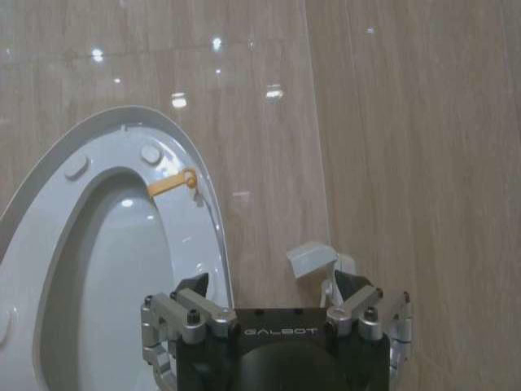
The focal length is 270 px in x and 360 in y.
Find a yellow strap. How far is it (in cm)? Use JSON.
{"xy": [187, 177], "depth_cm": 45.8}
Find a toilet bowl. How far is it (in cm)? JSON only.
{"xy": [112, 220], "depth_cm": 48.1}
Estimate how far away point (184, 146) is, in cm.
49.3
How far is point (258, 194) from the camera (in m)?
0.750
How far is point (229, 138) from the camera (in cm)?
76.5
